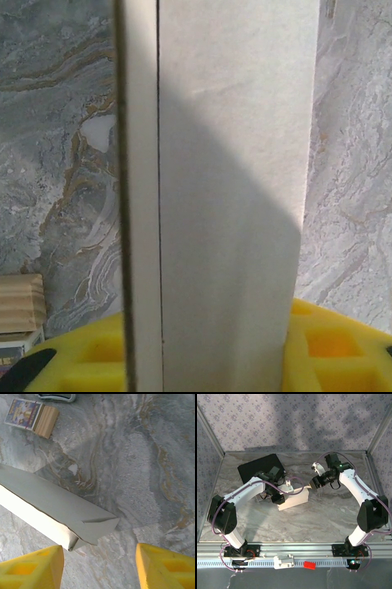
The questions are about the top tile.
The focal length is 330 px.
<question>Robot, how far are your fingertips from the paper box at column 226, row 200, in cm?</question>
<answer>4.8</answer>
